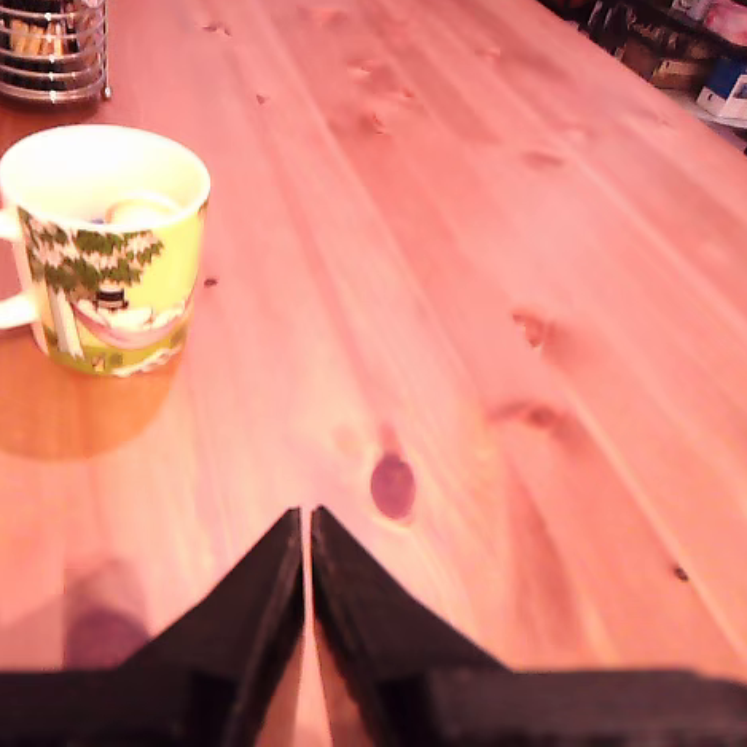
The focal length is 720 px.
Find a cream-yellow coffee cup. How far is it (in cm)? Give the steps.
Pixel: (102, 212)
Edge pixels: (49, 354), (89, 125)
Size in the image = √((89 − 49)² + (354 − 125)²) = 232 px
True size ≈ 10.1 cm
Distance from the camera = focal length × true size / size in the image = 720 × 10.1 / 232 = 31.3 cm
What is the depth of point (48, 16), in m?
0.45
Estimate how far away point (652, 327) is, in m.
0.40
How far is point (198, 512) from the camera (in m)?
0.27
